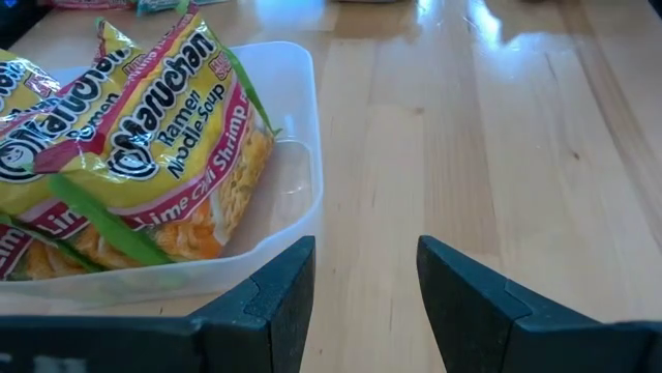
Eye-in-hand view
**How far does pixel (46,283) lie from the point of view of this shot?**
Close to 17.0 centimeters.

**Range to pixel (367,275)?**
21.1 centimeters from the camera.

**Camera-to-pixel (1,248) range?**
Its depth is about 16.5 centimeters.

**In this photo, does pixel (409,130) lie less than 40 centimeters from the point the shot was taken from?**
Yes

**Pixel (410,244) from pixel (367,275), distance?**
My estimate is 3.5 centimeters.

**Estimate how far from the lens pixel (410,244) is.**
Its depth is about 22.0 centimeters.

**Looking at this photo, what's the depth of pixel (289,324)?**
That's 7.1 centimeters.

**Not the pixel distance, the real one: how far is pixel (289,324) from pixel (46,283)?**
Approximately 17.0 centimeters.

